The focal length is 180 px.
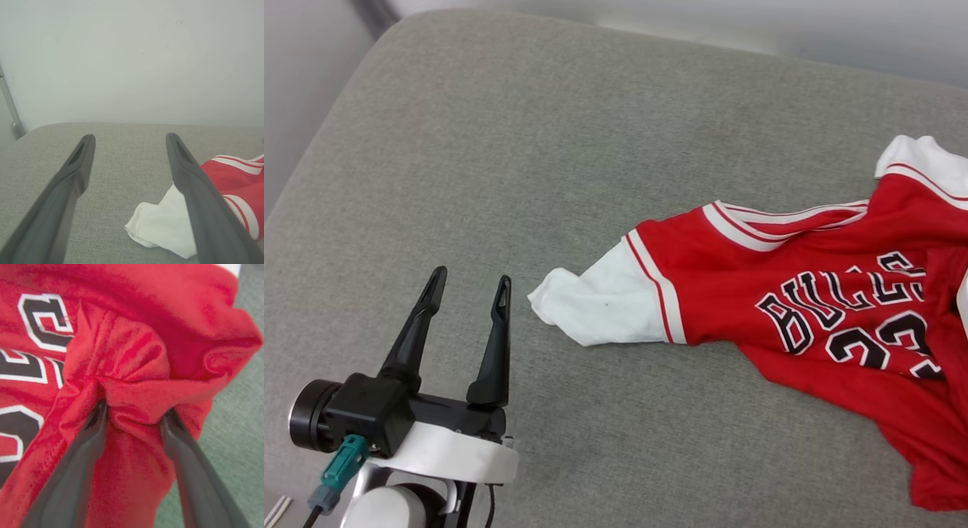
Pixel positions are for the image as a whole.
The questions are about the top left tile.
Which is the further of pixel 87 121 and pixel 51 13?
pixel 87 121

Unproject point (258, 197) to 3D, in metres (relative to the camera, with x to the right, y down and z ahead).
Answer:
(0.154, 0.080, 0.211)

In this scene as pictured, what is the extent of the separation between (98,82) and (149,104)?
20.2 centimetres

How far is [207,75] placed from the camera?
579 millimetres

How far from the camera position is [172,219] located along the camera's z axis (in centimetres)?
20.9

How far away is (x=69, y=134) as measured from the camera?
1.459 feet

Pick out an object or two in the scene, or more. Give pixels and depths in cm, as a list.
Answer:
- pale wall (161, 55): 57.1 cm

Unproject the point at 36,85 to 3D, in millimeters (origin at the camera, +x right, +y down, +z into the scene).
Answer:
(-369, -179, 690)

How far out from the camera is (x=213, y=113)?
642 mm

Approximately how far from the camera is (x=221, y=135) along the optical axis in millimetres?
411

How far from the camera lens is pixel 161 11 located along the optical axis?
0.511 meters

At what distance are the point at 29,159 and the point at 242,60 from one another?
64.6 cm

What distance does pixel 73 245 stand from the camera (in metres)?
0.214

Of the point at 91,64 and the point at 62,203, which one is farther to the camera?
the point at 91,64

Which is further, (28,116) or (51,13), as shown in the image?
(28,116)

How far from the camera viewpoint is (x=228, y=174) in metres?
0.260

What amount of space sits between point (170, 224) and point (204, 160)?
0.159 meters

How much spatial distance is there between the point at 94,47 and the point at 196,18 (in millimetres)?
329
